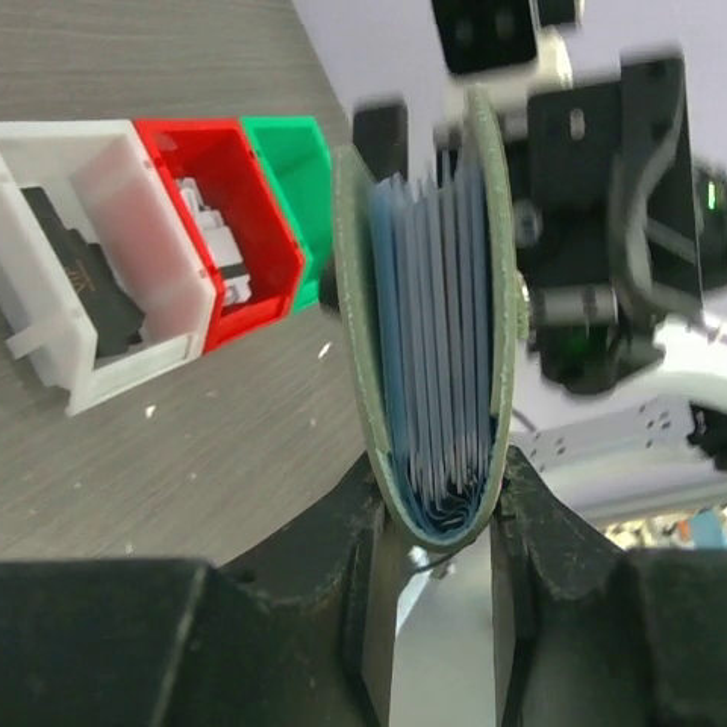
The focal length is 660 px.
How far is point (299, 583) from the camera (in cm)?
6.7
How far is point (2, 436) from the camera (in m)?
0.42
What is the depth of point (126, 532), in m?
0.47
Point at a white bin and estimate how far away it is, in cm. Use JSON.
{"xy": [70, 158], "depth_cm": 46.7}
